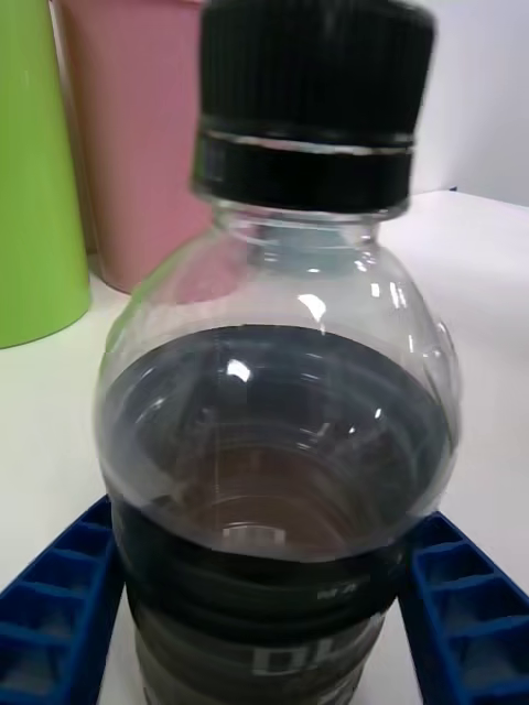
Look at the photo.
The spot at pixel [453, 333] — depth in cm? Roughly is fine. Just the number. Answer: 38
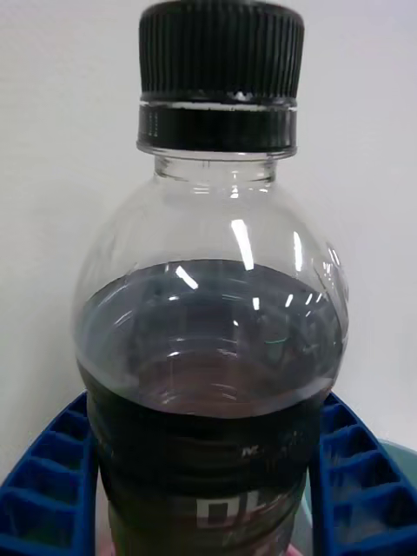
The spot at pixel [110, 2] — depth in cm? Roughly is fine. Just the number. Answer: 23
